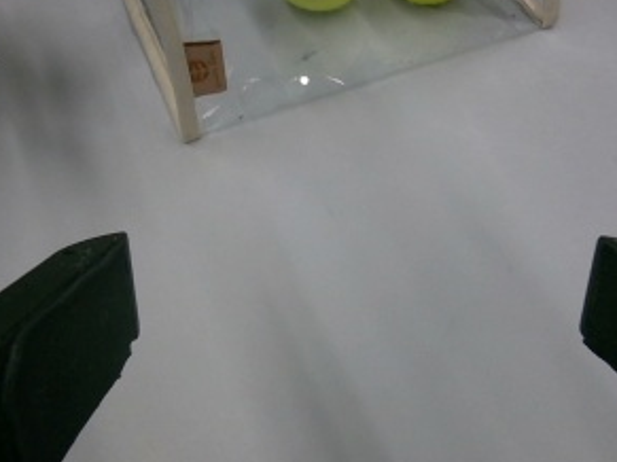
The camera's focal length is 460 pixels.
The width of the small tan label at pixel column 202, row 68 is 1.6 cm.
The distance between the lens and the small tan label at pixel column 202, row 68 is 22.3 cm.
From the viewpoint of this photo, the bag at pixel column 338, row 41 is 29.4 cm away.
